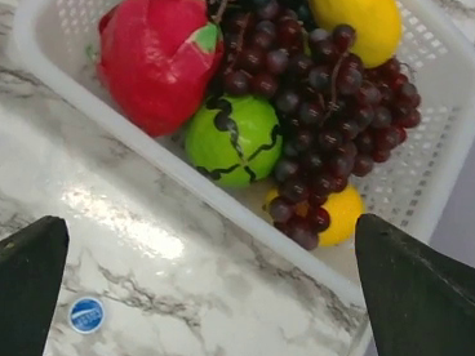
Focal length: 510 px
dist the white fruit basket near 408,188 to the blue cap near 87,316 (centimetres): 29.4
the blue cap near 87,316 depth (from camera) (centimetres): 40.2
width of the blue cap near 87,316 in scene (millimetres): 27
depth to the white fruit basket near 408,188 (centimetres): 45.1
